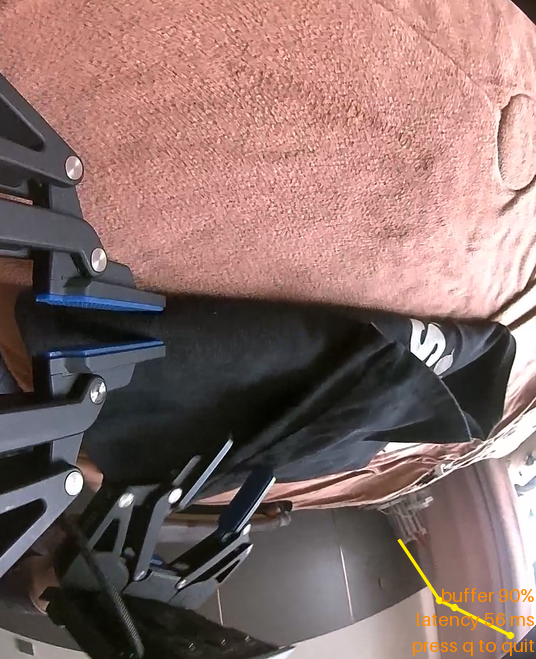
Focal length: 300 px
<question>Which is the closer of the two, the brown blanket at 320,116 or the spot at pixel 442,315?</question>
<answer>The brown blanket at 320,116, it seems.</answer>
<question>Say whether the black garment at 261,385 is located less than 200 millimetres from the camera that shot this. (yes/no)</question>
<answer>yes</answer>
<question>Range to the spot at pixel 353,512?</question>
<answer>Maybe 1496 millimetres.</answer>
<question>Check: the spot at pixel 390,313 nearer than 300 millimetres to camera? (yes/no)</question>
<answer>yes</answer>
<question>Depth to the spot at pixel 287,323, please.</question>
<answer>I'd estimate 147 millimetres.</answer>
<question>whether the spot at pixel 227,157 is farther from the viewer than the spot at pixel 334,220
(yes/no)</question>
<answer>no</answer>
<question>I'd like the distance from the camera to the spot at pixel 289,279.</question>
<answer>That's 146 millimetres.</answer>
